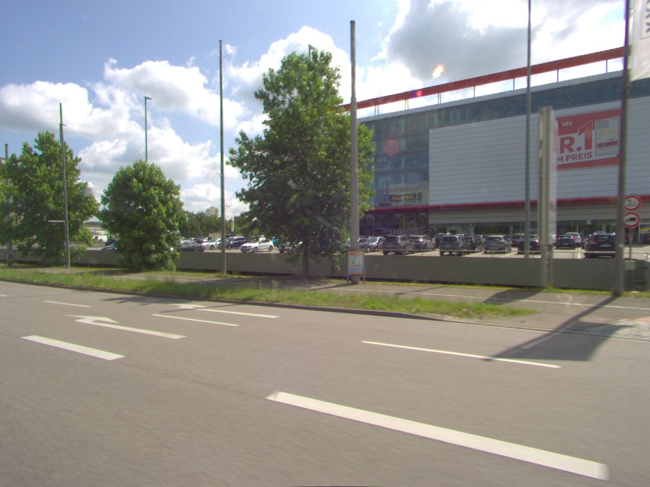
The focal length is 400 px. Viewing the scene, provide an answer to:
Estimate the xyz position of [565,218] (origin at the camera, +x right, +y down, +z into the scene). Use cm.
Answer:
(3830, -377, 6250)

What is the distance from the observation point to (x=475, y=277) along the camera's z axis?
19806 millimetres

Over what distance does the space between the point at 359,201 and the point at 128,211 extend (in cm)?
1510

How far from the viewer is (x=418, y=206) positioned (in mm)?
70118

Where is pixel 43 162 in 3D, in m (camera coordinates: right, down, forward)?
(-22.93, -6.39, 33.27)

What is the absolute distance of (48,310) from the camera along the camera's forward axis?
36.7ft

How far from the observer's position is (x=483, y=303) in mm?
9611

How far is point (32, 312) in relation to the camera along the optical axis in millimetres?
10688

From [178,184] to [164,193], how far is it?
1668 mm

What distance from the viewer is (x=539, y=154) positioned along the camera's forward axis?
41.1 feet

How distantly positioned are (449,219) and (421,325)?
6753 cm

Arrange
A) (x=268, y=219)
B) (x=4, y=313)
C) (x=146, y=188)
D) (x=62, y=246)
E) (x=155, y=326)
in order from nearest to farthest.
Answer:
(x=155, y=326) → (x=4, y=313) → (x=268, y=219) → (x=146, y=188) → (x=62, y=246)

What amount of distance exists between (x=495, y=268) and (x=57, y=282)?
2116cm

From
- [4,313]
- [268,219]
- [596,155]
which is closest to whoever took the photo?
[4,313]

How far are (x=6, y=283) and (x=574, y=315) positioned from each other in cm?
2518

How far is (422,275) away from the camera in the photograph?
21.3 metres

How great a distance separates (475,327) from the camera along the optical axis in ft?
27.0

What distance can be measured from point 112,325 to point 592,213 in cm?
6948

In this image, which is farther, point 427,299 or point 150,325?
point 427,299

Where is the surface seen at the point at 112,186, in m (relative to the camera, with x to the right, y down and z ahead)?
(-12.88, -3.34, 24.58)

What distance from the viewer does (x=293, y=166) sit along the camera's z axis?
59.0 feet

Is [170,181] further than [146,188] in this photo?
Yes
